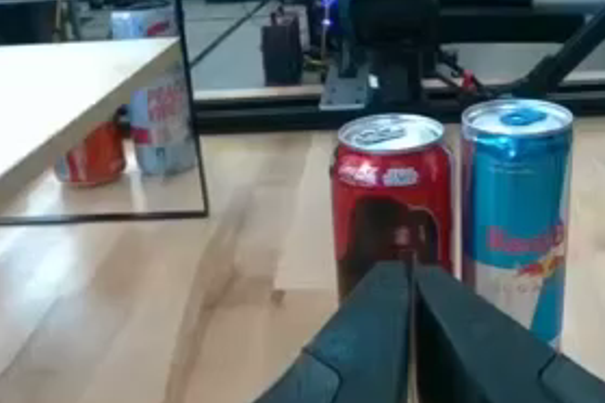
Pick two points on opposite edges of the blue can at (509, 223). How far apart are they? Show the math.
True span: about 4.9 cm
Edge pixels: (462, 223), (567, 223)
Span in the image = 567 - 462 = 105 px
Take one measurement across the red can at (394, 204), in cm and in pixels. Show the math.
True span: about 6.0 cm
Edge pixels: (332, 209), (451, 201)
Span in the image = sqrt((451 - 332)^2 + (209 - 201)^2) = 119 px
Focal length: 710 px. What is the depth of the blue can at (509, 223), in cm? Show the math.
Distance from the camera = focal length * true span / span in the image = 710 * 4.9 / 105 = 33.1 cm
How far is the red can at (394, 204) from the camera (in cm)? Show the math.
Distance from the camera = focal length * true span / span in the image = 710 * 6.0 / 119 = 35.8 cm
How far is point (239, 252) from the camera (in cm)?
50.8
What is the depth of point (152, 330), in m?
0.423
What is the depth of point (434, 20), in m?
0.715
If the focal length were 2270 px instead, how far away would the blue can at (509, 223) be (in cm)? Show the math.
Distance from the camera = focal length * true span / span in the image = 2270 * 4.9 / 105 = 105.9 cm
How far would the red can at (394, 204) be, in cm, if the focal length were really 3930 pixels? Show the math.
Distance from the camera = focal length * true span / span in the image = 3930 * 6.0 / 119 = 198.2 cm
